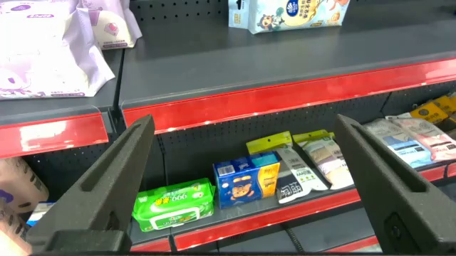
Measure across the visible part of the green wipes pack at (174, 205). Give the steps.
True span ≈ 10.3 cm
Opposite edges: (170, 186), (178, 225)
Span in pixels = √((178 - 170)² + (225 - 186)²) = 40 px
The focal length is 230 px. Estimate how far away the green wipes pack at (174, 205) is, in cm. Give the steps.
Distance = focal length · true span / span in pixels = 230 · 10.3 / 40 = 59.2 cm
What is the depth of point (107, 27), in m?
0.400
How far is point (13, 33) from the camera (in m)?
0.259
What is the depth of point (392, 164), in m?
0.092
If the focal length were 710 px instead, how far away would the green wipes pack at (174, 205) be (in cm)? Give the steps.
Distance = focal length · true span / span in pixels = 710 · 10.3 / 40 = 182.8 cm
